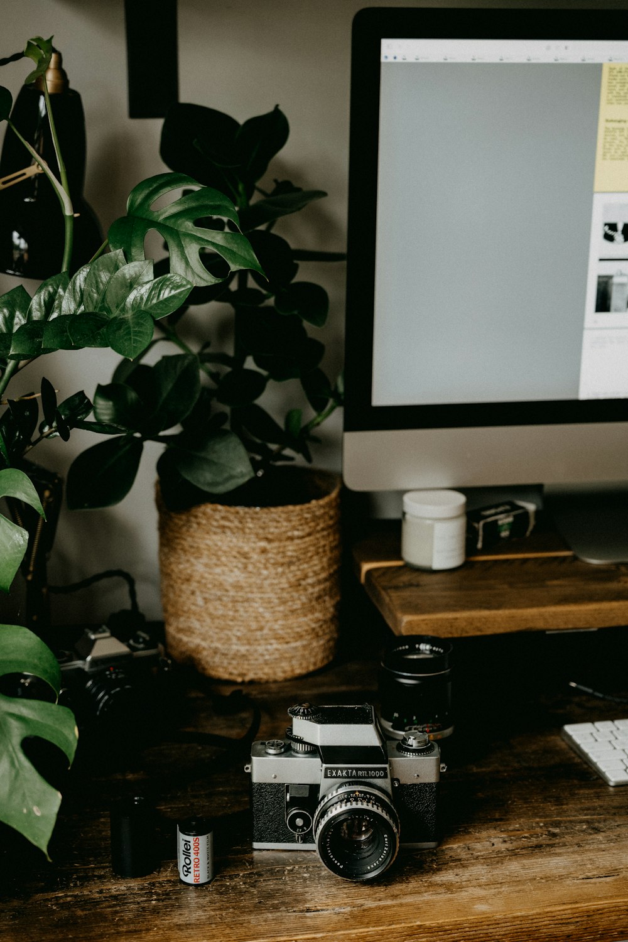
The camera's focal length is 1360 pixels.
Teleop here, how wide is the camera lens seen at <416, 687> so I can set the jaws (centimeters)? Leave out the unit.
6

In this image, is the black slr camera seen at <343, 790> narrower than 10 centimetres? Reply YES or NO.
NO

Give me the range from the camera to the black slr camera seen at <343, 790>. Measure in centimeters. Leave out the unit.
105

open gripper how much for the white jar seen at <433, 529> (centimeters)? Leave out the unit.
6

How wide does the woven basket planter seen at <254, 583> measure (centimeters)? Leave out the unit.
22

